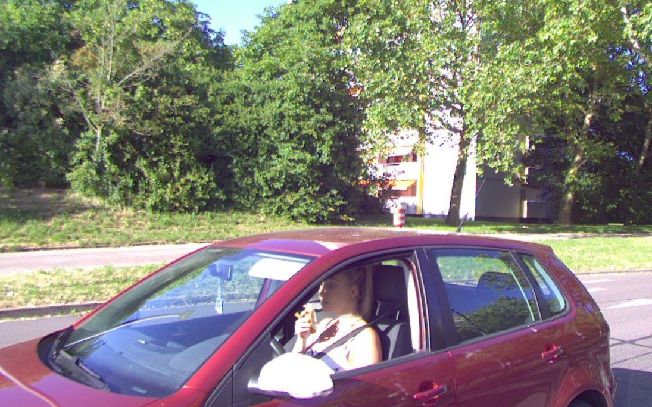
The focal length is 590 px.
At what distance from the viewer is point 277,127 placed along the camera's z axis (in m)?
22.6

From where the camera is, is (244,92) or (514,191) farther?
(514,191)

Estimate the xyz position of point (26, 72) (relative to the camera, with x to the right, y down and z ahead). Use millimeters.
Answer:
(-10471, -4382, 21227)

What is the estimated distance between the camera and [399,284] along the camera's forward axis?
13.4ft

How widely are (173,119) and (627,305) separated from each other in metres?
15.8

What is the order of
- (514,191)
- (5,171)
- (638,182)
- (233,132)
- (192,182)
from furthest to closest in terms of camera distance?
(514,191), (638,182), (233,132), (192,182), (5,171)

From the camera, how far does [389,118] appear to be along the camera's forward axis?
2148 cm

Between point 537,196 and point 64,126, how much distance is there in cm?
4201

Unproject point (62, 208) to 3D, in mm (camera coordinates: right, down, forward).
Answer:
(-7965, 160, 18191)

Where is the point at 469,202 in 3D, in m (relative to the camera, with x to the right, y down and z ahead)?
(11.02, -0.07, 44.94)

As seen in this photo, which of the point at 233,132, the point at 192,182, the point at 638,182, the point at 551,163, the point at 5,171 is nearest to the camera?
the point at 5,171

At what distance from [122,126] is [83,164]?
172cm

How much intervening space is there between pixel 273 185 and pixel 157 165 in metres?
4.23

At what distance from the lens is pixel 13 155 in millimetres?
19115

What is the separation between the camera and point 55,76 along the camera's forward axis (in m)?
20.6

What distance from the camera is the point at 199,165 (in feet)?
70.1

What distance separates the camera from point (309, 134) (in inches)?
907

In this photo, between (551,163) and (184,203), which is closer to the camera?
(184,203)

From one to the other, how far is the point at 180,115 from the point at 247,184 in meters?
3.40

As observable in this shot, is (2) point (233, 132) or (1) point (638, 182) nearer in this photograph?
(2) point (233, 132)

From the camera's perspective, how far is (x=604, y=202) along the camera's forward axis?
1486 inches

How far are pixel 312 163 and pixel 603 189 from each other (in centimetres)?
2381

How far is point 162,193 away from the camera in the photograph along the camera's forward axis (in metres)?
20.2
